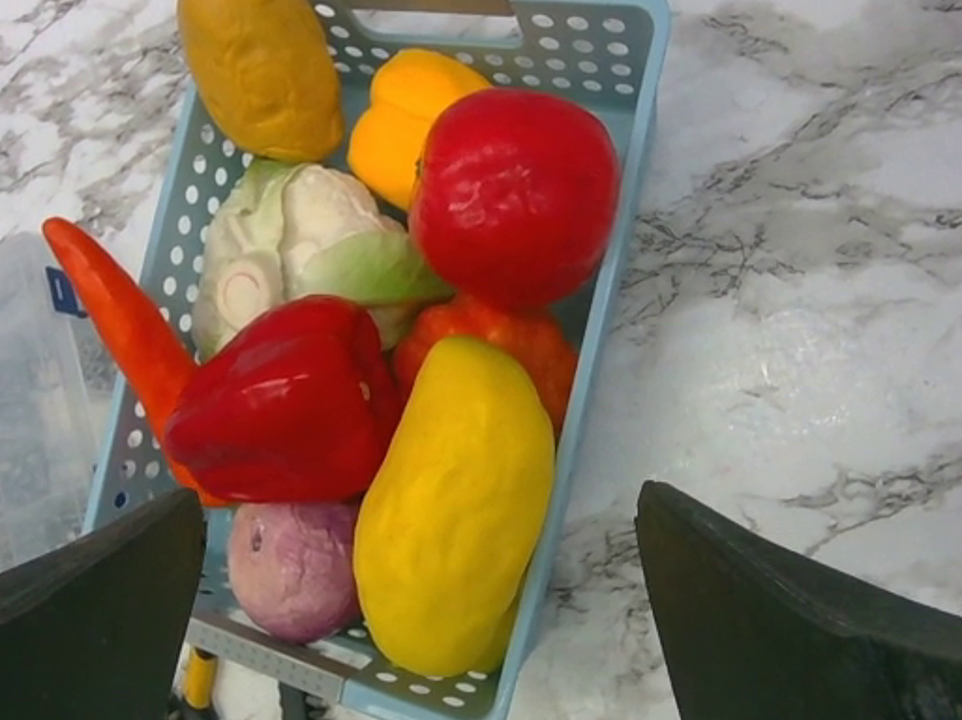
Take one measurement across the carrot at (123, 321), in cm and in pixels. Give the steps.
Physical span ≈ 2.6 cm
Edges: (100, 334), (154, 304)
Span in the image = √((154 − 100)² + (334 − 304)²) = 62 px
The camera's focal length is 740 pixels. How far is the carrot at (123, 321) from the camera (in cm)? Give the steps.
Depth = focal length × physical span ÷ span in the image = 740 × 2.6 ÷ 62 = 31.0 cm
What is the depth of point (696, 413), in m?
0.34
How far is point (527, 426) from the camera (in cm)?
25.1
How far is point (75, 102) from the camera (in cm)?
47.0
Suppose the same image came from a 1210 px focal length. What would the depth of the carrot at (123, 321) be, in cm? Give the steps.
Depth = focal length × physical span ÷ span in the image = 1210 × 2.6 ÷ 62 = 50.7 cm
